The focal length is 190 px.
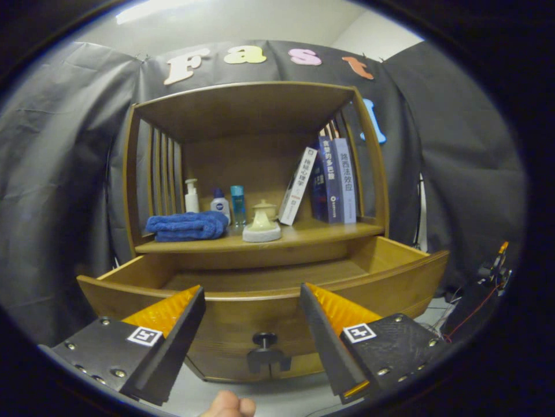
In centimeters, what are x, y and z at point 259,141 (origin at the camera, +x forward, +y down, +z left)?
(68.1, -29.6, 6.1)

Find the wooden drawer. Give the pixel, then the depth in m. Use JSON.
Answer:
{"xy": [261, 301], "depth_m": 0.149}

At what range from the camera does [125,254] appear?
23.82 inches

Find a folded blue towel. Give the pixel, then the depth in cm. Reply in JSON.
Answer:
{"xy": [189, 226], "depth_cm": 36.6}

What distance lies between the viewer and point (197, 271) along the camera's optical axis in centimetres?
45.1

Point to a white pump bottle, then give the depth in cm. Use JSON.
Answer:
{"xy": [192, 197], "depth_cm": 58.0}

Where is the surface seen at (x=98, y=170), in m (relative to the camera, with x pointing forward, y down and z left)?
(0.528, -0.207, 0.765)

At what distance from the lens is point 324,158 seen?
1.594 feet

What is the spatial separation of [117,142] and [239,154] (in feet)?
2.01

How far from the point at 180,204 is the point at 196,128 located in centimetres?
30.5

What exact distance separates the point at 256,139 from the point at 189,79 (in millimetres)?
599

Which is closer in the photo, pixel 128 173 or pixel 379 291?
pixel 379 291

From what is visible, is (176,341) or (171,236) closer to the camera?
(176,341)

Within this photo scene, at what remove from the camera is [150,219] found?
0.36m

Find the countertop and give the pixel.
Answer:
(319,231)

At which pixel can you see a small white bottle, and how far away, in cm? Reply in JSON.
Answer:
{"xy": [220, 204], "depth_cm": 60.4}

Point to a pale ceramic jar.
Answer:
(269, 208)

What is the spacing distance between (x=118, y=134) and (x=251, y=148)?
2.190ft

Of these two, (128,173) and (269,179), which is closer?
(128,173)

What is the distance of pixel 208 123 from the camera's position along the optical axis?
501 millimetres

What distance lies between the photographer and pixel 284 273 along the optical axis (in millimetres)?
433

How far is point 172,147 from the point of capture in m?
0.55

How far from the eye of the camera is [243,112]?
465 mm
